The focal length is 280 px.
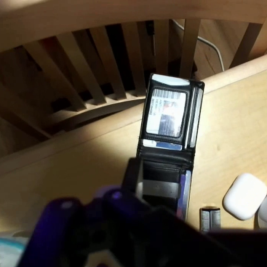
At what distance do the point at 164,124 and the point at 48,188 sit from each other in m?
0.183

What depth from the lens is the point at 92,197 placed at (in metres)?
0.394

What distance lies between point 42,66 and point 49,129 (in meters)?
0.223

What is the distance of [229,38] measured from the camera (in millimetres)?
1265

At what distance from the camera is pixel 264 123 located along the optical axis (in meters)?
0.398

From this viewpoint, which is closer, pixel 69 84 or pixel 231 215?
pixel 231 215

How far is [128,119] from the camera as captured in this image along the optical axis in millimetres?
406

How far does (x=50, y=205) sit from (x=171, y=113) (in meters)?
0.307

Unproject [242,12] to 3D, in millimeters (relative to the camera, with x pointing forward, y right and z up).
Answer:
(359, 145, 162)

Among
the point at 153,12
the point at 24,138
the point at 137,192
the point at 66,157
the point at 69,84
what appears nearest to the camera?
the point at 137,192

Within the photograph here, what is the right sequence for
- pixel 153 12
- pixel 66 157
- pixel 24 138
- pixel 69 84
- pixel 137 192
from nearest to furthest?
1. pixel 137 192
2. pixel 153 12
3. pixel 66 157
4. pixel 69 84
5. pixel 24 138

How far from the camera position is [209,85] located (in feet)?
1.343

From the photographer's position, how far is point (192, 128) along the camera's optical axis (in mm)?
389

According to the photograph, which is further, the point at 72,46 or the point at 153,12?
the point at 72,46

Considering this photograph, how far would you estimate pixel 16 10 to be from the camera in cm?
32.9

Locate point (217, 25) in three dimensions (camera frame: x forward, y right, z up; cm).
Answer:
(127.8, 39.4, 50.9)

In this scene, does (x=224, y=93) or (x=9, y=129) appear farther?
(x=9, y=129)

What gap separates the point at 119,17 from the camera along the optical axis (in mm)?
368

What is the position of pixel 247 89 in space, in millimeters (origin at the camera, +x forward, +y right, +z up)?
(406, 172, 67)

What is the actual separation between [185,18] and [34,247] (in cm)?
36.4

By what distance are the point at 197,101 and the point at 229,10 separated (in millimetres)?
128

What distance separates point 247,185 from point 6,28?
36.4 centimetres

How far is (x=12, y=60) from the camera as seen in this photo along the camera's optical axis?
1250 mm
